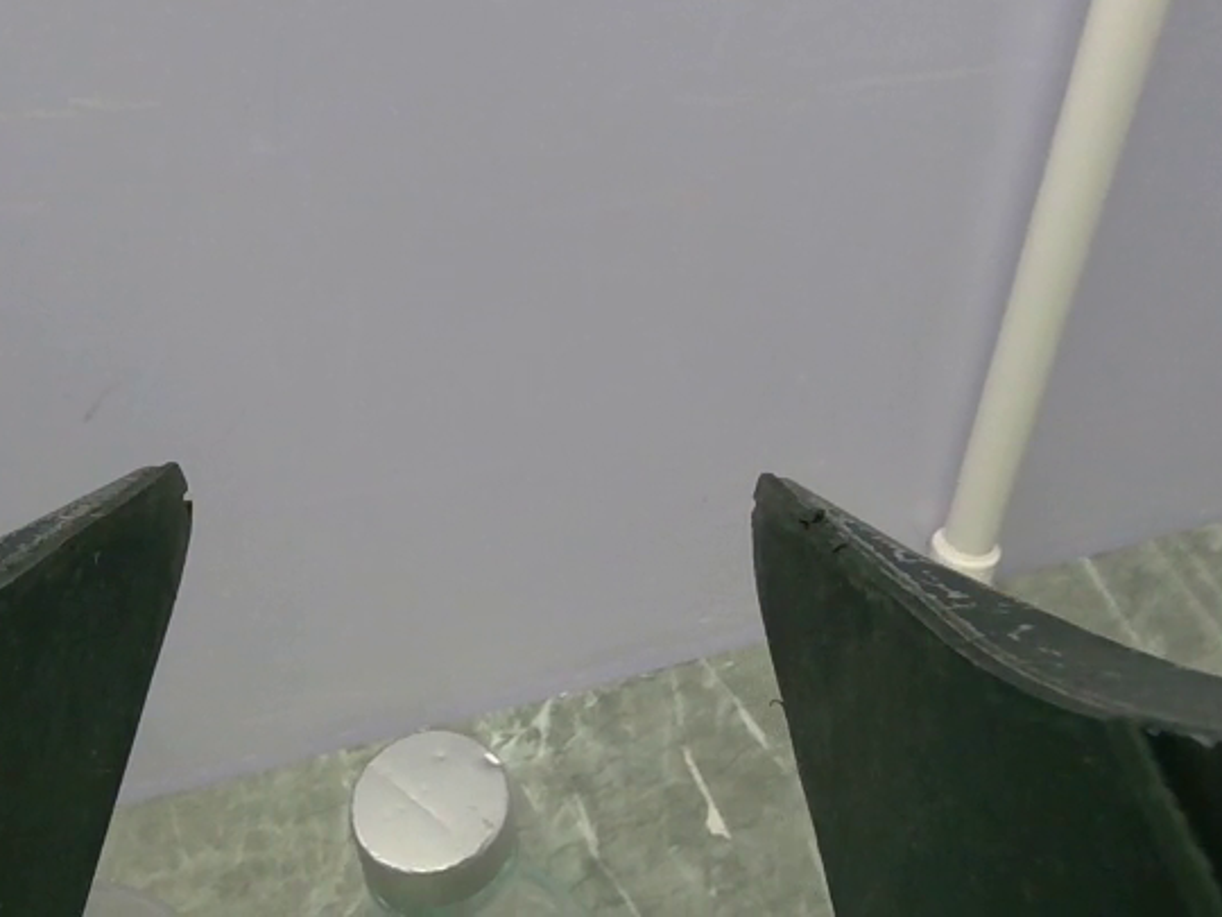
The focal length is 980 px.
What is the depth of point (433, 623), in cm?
46.9
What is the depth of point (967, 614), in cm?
9.0
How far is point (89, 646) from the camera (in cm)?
11.5
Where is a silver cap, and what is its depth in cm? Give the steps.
Location: (431, 818)
Opposite edges: (352, 828), (512, 812)
Span in pixels = sqrt((512 - 352)**2 + (828 - 812)**2) = 161 px
Actual span ~ 3.2 cm
Depth = focal length * actual span / span in pixels = 980 * 3.2 / 161 = 19.5 cm
